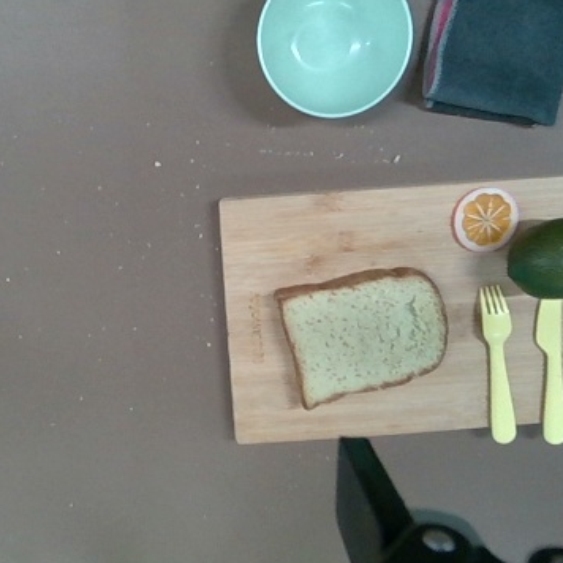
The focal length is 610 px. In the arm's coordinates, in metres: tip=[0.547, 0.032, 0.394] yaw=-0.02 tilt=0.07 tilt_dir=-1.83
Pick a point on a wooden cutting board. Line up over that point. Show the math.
Wooden cutting board: at (285, 241)
Going straight down, the gripper lands at: (194, 213)
Error right in the picture ≈ 0.082 m
Error up in the picture ≈ -0.024 m
Picture right, in the arm's axes = (cos(yaw), sin(yaw)) = (cos(-0.02), sin(-0.02)) = (1.000, -0.020)
Picture up, in the arm's axes = (-sin(yaw), cos(yaw)) = (0.020, 1.000)
Move = error right × picture right + error up × picture up = 0.082 × (1.000, -0.020) + (-0.024) × (0.020, 1.000) = (0.082, -0.026) m
Target = tip + move = (0.547, 0.032) + (0.082, -0.026) = (0.629, 0.006) m
Distance to move = √(0.082² + (-0.026)²) = 0.086 m
Lined up to begin with (within 0.02 m)? 0.086 ≥ 0.02, so no
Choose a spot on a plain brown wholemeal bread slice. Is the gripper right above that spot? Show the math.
Plain brown wholemeal bread slice: at (366, 329)
Going straight down, the gripper lands at: (194, 213)
Error right in the picture ≈ 0.153 m
Error up in the picture ≈ -0.103 m
Picture right, in the arm's axes = (cos(yaw), sin(yaw)) = (cos(-0.02), sin(-0.02)) = (1.000, -0.020)
Picture up, in the arm's axes = (-sin(yaw), cos(yaw)) = (0.020, 1.000)
Move = error right × picture right + error up × picture up = 0.153 × (1.000, -0.020) + (-0.103) × (0.020, 1.000) = (0.151, -0.106) m
Target = tip + move = (0.547, 0.032) + (0.151, -0.106) = (0.698, -0.074) m
Distance to move = √(0.151² + (-0.106)²) = 0.184 m
Lined up (within 0.02 m)? 0.184 ≥ 0.02, so no
